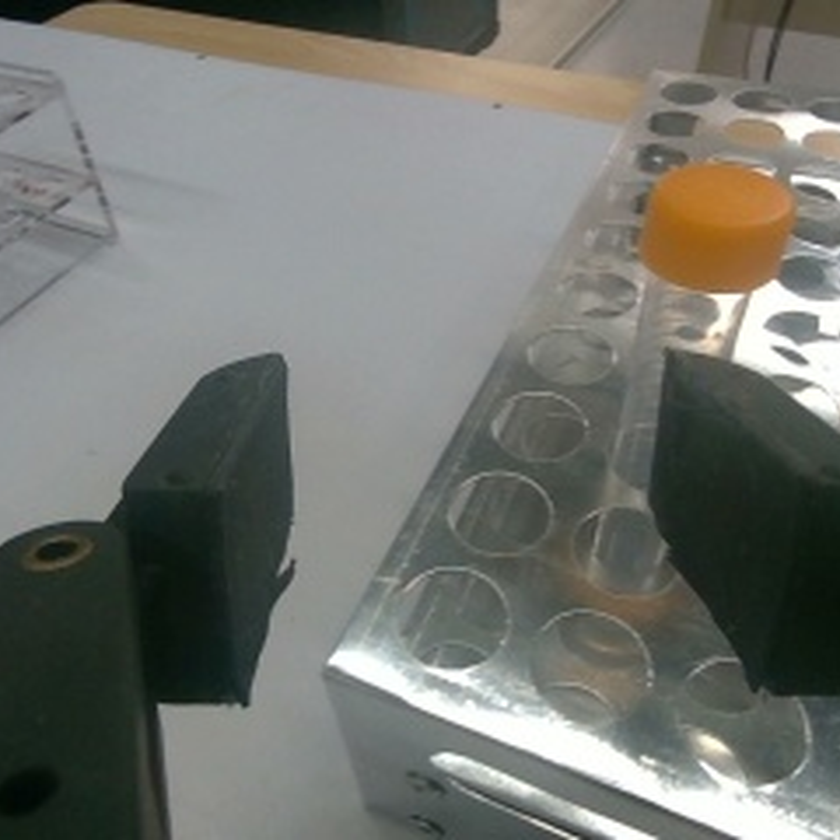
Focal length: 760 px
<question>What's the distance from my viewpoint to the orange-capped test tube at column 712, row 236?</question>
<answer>0.107 meters</answer>
